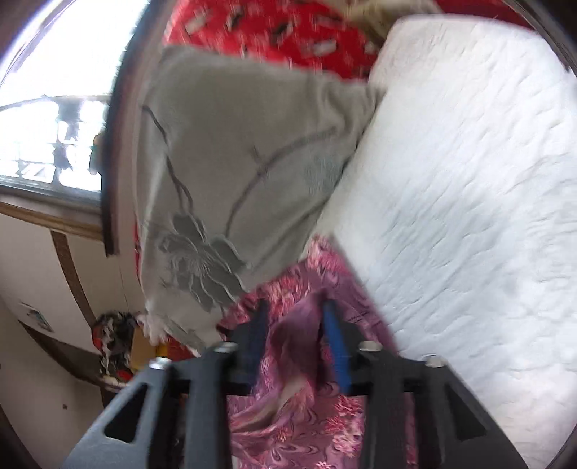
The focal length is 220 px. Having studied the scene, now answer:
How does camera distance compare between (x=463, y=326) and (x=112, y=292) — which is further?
(x=112, y=292)

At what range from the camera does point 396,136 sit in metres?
0.160

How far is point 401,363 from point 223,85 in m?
0.256

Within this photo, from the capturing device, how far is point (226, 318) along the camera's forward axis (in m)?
0.345

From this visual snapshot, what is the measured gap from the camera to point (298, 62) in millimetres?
228

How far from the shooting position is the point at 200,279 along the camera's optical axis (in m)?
0.312

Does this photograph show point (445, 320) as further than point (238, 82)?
No

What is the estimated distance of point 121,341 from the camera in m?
0.791

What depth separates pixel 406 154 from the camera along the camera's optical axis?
14.9 cm

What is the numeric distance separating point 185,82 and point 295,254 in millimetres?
243

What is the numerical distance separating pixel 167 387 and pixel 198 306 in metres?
0.321

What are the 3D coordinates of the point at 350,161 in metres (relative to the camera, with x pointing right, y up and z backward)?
(0.062, 0.087, -0.214)

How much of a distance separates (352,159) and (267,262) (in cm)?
15.5

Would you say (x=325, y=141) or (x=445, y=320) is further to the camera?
(x=325, y=141)

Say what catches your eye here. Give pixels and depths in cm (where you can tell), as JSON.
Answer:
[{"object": "window", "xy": [47, 119]}, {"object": "white bed cover", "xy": [468, 201], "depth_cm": 10.1}]

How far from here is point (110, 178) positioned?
0.473 meters

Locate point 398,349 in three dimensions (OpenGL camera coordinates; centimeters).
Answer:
(7.3, -7.1, -12.7)

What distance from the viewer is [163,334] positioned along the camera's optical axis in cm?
70.3
